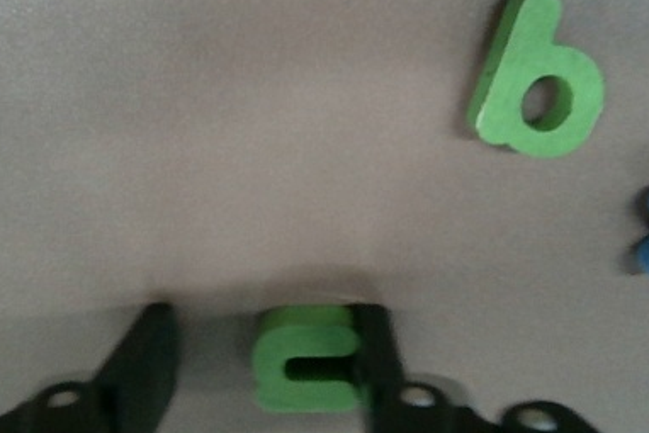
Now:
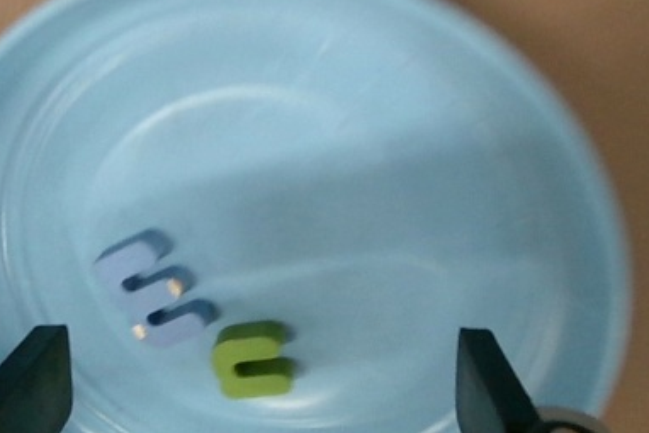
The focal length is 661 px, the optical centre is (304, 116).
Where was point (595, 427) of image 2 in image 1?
on the gripper
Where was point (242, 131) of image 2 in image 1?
out of view
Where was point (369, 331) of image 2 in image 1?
out of view
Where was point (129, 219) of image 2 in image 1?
out of view
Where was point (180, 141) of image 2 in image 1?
out of view
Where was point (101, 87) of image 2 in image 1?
out of view
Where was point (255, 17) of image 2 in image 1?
out of view
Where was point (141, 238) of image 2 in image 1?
out of view
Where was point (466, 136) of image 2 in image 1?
out of view
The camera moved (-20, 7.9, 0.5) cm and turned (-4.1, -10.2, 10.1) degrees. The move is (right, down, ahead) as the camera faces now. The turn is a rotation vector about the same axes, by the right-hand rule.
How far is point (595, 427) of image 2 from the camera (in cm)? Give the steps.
Same point in image 1: it moves with the camera, so can't triangulate
Depth by eye ≈ 10.9 cm
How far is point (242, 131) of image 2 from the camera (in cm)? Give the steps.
Same point in image 1: out of view, so can't triangulate
Depth by eye ≈ 19.2 cm
